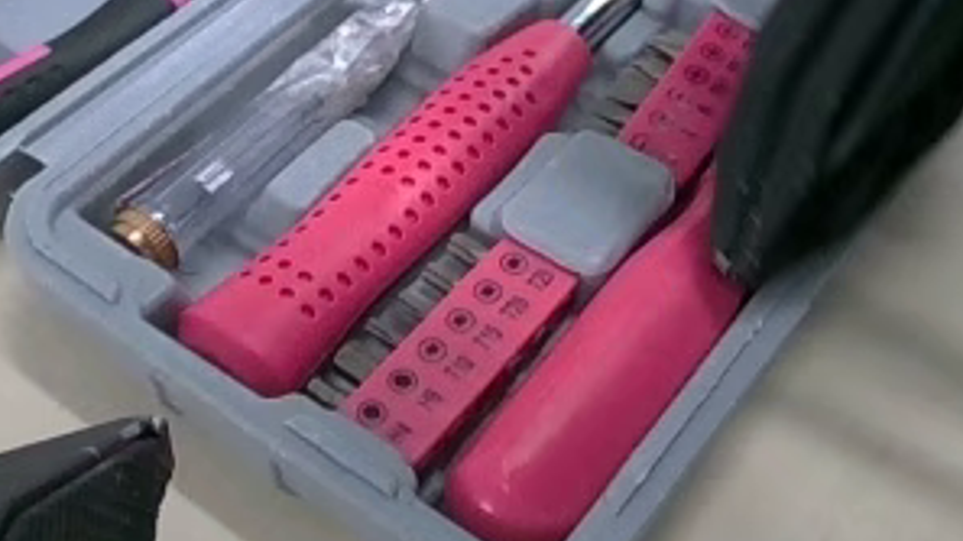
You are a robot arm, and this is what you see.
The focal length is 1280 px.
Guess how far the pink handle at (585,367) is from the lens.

20.3cm

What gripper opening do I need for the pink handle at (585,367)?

2.1cm

